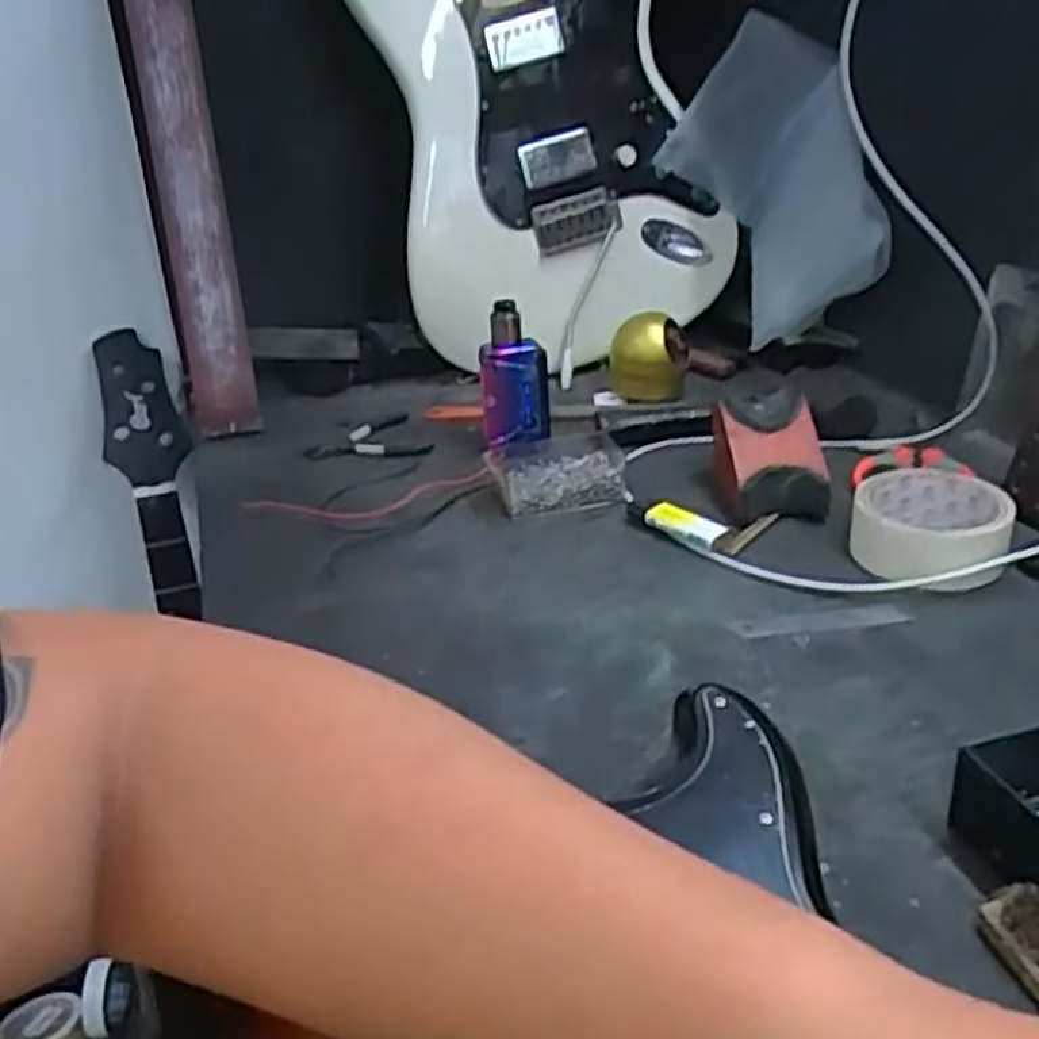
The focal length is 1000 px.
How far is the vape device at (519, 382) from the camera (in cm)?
78.1
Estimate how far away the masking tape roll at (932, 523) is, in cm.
62.0
